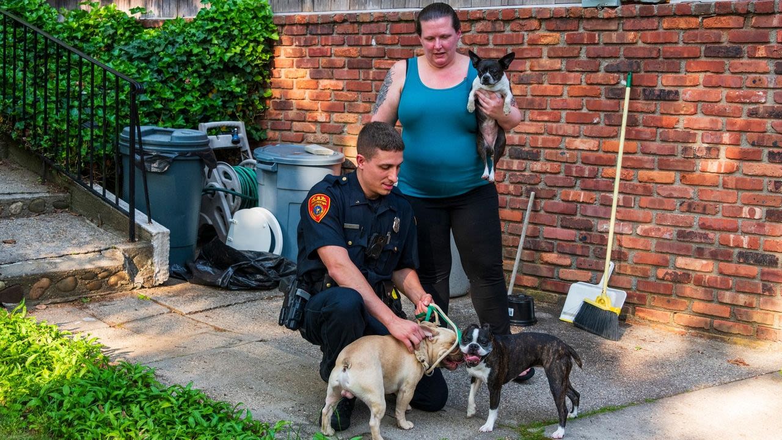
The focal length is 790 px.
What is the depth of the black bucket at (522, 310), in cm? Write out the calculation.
Opposite edges: (522, 294), (522, 326)
Real span ≈ 21.8 cm
Span in the image = 326 − 294 = 32 px
Depth = focal length × real span ÷ span in the image = 790 × 21.8 ÷ 32 = 538.2 cm
